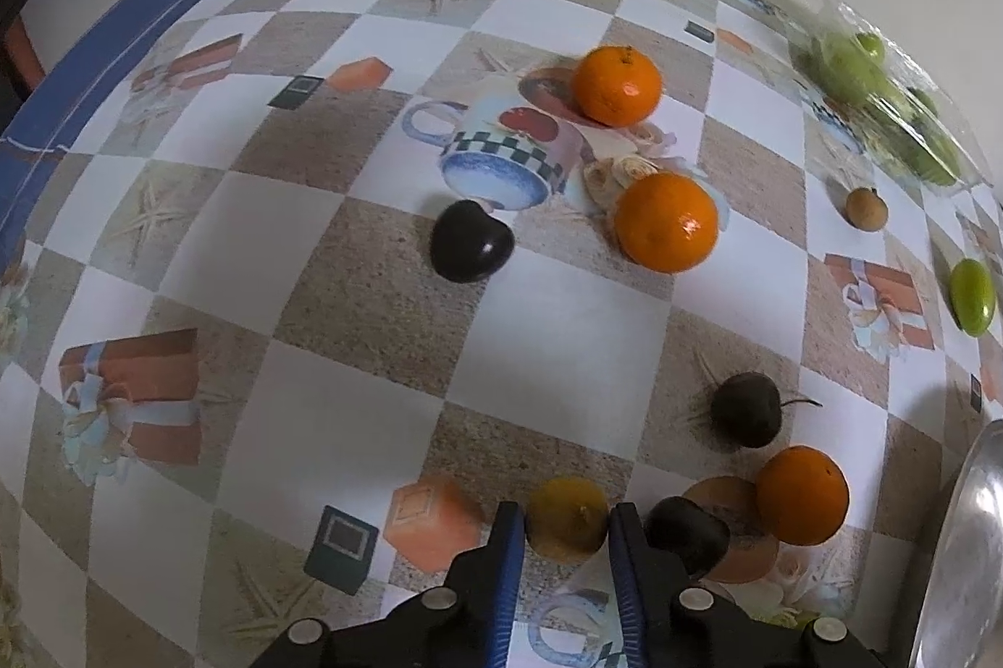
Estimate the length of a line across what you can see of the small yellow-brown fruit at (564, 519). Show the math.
True size ≈ 2.6 cm
Edges: (558, 561), (572, 476)
Size in the image = √((572 − 558)² + (561 − 476)²) = 86 px
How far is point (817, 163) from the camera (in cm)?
20.7
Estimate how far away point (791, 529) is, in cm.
13.6
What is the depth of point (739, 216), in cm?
18.2
